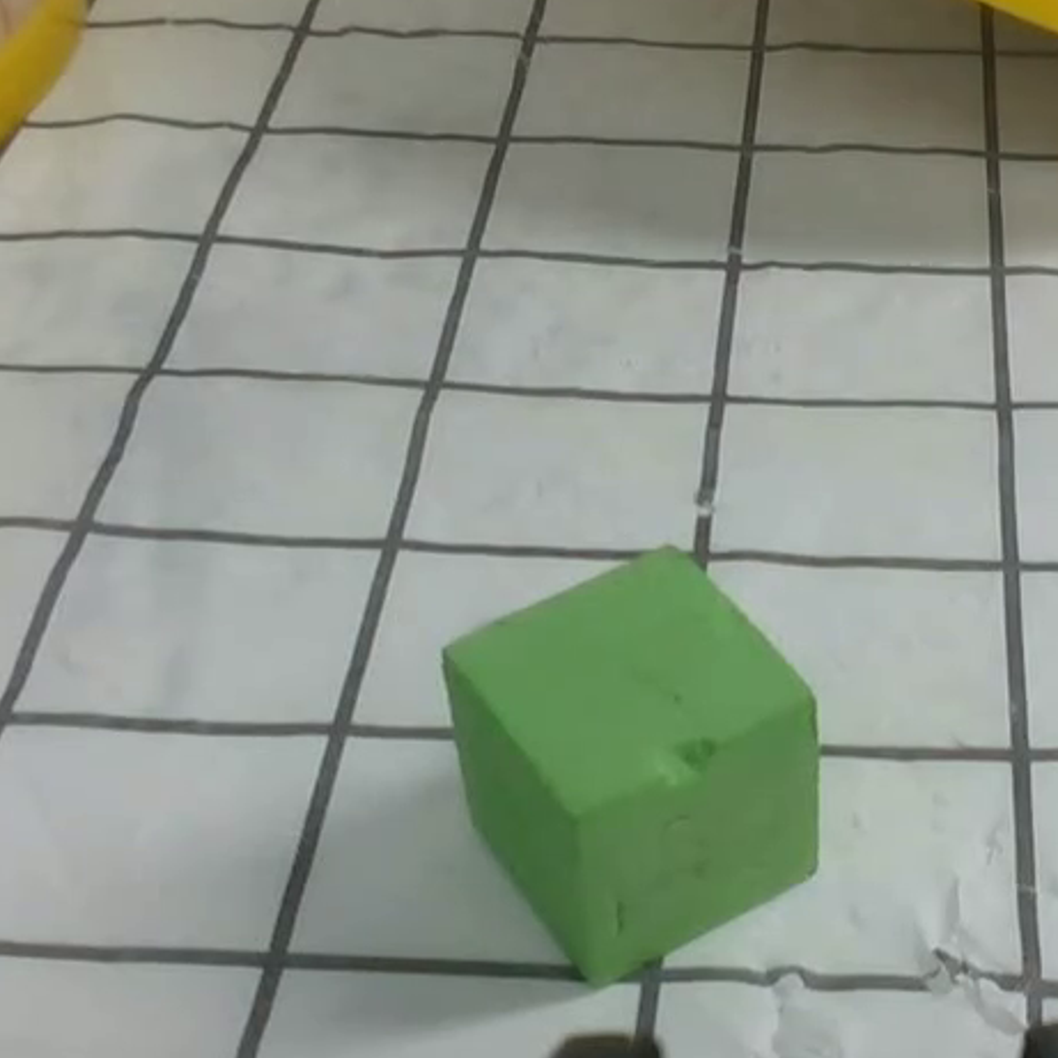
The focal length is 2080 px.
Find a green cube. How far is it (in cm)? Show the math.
Pixel: (636, 767)
Endpoints: (551, 595), (733, 919)
Apparent span = sqrt((733 - 551)^2 + (919 - 595)^2) = 372 px
Actual span: about 4.7 cm
Distance = focal length * actual span / apparent span = 2080 * 4.7 / 372 = 26.3 cm
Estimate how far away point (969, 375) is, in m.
0.35
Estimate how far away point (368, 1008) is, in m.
0.26
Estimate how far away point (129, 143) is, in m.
0.41
